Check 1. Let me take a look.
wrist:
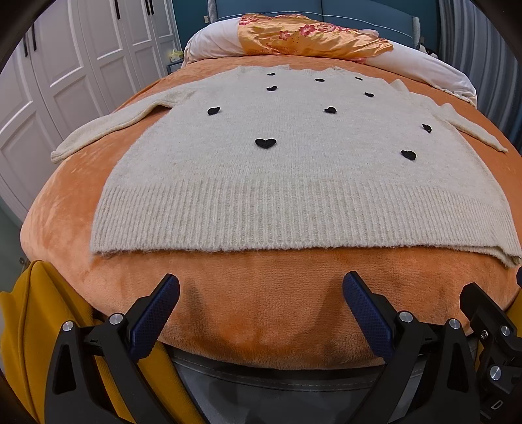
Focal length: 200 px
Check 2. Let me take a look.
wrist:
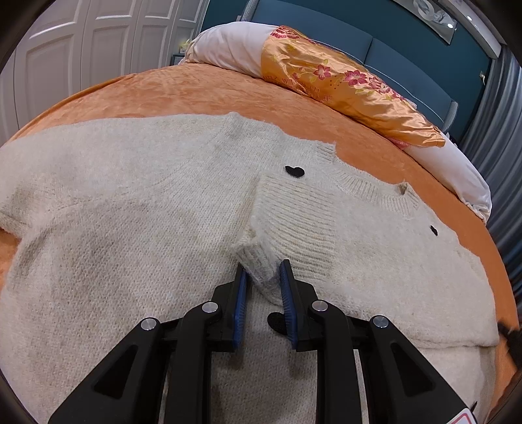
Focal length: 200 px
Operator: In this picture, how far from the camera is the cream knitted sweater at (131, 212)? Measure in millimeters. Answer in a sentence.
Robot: That's 104 mm.
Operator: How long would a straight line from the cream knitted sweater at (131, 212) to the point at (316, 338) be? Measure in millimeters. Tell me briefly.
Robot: Close to 118 mm.
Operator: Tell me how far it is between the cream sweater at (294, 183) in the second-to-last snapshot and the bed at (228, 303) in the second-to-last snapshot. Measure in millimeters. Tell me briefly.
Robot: approx 100 mm
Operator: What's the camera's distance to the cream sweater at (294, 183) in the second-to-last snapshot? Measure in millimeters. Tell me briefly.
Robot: Close to 156 mm.
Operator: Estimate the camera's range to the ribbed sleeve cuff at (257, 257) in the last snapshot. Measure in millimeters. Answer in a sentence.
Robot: The ribbed sleeve cuff at (257, 257) in the last snapshot sits about 105 mm away.
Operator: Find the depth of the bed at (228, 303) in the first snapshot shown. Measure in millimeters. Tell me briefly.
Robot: Depth: 112 mm.
